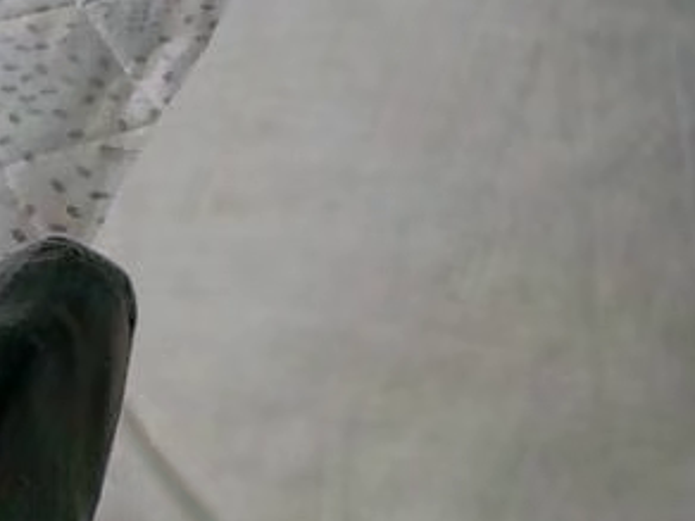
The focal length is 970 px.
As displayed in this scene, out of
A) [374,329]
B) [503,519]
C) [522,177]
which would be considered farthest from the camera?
[522,177]

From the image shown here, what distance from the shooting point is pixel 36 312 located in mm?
79

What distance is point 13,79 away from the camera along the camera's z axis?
20.88 inches

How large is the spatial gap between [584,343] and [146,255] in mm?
146

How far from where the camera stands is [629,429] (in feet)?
0.887

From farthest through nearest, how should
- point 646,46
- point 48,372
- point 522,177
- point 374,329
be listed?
point 646,46, point 522,177, point 374,329, point 48,372

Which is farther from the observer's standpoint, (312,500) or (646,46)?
(646,46)

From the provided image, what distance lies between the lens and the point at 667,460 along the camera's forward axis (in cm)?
26.7

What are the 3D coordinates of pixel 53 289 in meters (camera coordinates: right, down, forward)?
(-0.026, 0.003, 0.086)

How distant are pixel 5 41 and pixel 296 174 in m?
0.295

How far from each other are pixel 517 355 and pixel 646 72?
5.32 inches

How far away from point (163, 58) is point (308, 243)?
11.57 inches

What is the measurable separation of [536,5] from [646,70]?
0.050m

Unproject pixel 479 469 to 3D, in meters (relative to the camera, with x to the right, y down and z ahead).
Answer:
(0.036, 0.057, 0.262)

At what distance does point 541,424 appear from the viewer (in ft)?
0.883

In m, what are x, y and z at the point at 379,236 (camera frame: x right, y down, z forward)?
(0.011, -0.007, 0.305)

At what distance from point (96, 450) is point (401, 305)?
0.661 feet

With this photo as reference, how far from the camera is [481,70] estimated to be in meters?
0.348

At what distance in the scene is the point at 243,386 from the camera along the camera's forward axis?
281mm

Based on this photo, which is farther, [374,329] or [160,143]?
[160,143]

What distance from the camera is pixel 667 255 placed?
0.305 meters

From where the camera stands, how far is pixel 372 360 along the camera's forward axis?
280mm

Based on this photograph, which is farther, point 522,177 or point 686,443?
point 522,177
